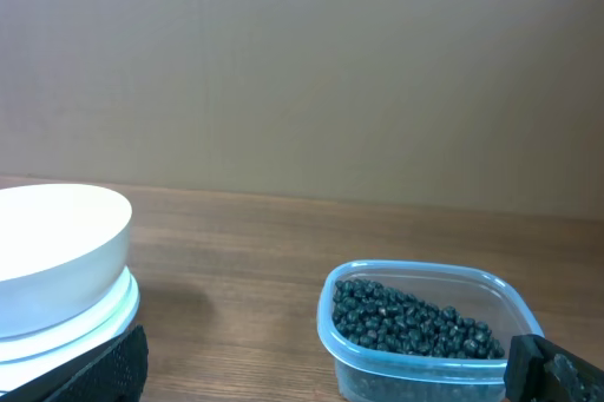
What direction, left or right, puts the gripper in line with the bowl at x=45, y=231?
Left.
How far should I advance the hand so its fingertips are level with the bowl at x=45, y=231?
Around 25.5 cm.
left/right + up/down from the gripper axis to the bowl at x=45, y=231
28.3 cm to the left, 10.1 cm down.
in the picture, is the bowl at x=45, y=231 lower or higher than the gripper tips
Higher.
